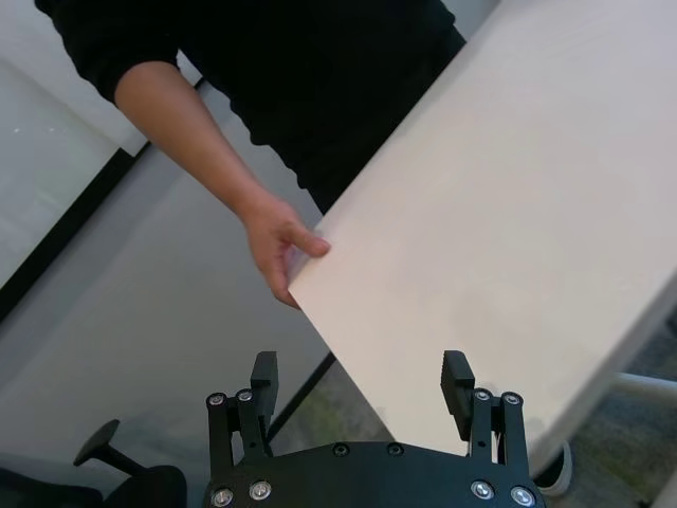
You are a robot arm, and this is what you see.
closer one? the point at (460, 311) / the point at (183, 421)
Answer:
the point at (460, 311)
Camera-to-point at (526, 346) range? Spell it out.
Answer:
twenty-one centimetres
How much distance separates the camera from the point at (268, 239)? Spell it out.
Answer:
forty-seven centimetres
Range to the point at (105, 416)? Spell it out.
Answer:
one hundred thirty-nine centimetres
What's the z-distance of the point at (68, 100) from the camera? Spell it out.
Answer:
one hundred nine centimetres
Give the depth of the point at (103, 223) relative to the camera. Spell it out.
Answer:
one hundred twenty-three centimetres
